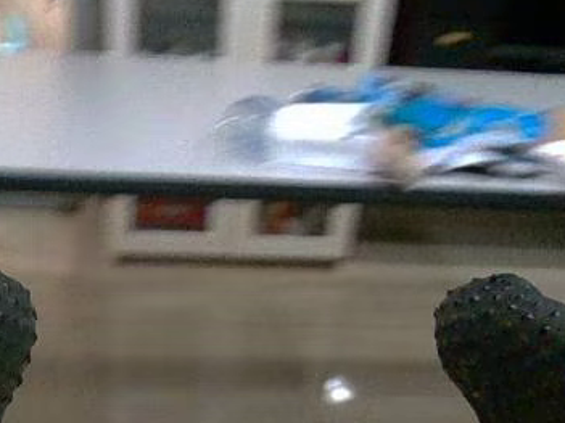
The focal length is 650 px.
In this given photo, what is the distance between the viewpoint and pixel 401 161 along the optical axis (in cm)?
55.7

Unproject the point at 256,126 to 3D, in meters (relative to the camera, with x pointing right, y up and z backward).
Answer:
(-0.025, 0.076, -0.589)

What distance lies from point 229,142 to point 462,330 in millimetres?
505

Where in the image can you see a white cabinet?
(240, 10)

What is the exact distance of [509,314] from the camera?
0.300ft

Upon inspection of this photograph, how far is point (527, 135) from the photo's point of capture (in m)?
0.65

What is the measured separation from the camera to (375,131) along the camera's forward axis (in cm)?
61.6

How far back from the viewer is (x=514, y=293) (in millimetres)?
95

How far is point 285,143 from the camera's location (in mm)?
575

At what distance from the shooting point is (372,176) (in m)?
0.57

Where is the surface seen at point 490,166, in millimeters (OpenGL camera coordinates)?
(180, 39, -602)

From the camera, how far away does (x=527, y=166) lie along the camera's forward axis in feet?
2.00
